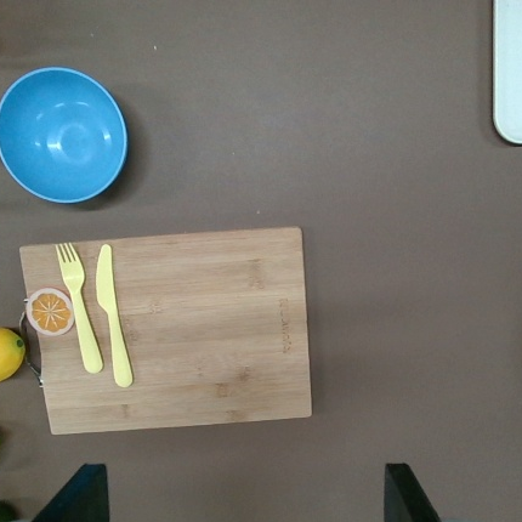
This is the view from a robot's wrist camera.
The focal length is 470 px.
Input: Measure the width of the orange at [50, 308] from the image.
Output: 5.5 cm
Input: How far back from the lens is the orange at [50, 308]?
Output: 55.4 cm
Input: Is the cutting board at [213, 302]'s width bigger than 60 cm? Return a boolean.
Output: False
Input: Kindly provide the distance between the orange at [50, 308] and the cutting board at [213, 302].
Output: 19.2 cm
